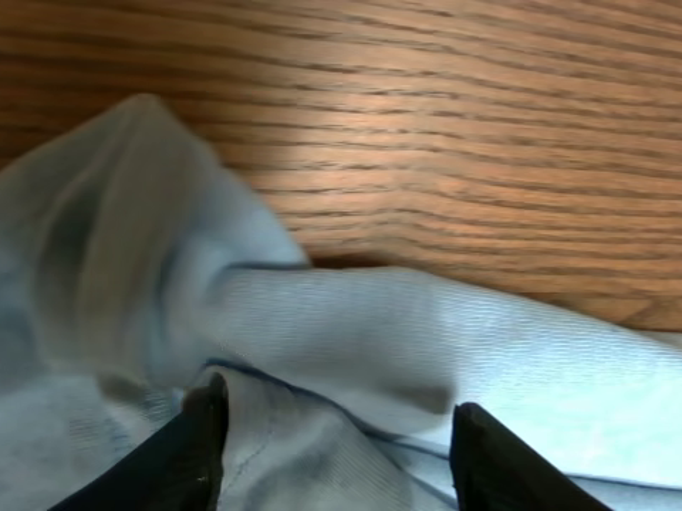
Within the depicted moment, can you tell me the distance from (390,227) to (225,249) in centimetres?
3.9

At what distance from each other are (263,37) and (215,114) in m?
0.019

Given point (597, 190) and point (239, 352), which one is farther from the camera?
point (597, 190)

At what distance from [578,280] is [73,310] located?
123 millimetres

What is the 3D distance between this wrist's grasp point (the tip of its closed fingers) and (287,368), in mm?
16

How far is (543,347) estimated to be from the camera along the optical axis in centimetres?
11.3

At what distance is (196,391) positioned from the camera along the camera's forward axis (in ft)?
0.334

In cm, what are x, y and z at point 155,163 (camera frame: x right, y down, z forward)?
(-3.6, -1.8, 9.0)

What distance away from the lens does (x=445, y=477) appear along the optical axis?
117mm

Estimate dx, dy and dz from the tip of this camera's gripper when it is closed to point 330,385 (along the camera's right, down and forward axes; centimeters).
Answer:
(-0.2, -0.4, 1.0)

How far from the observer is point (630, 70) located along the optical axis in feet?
0.369

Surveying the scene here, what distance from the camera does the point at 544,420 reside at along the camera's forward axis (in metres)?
0.120

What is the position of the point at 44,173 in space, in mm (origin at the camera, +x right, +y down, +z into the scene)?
(-57, -16, 88)

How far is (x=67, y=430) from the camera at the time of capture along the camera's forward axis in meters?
0.098

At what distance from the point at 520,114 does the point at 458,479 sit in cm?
8.3

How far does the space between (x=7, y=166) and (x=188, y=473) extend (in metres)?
0.069

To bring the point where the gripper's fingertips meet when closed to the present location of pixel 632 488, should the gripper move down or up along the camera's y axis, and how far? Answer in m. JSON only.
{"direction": "down", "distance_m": 0.037}

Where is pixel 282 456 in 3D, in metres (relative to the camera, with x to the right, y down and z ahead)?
(-0.013, 0.045, 0.103)

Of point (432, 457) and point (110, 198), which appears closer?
point (110, 198)

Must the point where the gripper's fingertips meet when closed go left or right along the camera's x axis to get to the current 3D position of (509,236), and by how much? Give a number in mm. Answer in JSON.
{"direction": "right", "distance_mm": 43}

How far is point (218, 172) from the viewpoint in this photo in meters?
0.097

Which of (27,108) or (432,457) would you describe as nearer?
(27,108)

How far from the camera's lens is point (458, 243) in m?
0.115

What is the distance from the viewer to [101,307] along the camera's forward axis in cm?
9.3
